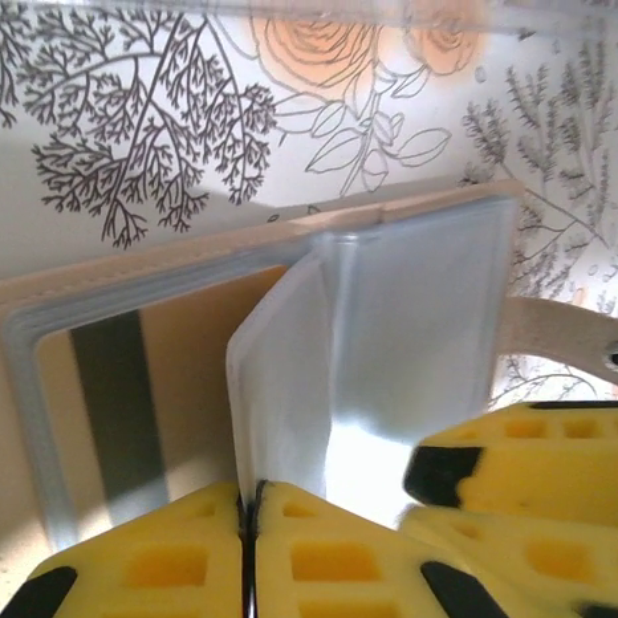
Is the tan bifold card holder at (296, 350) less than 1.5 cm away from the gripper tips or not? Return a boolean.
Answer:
False
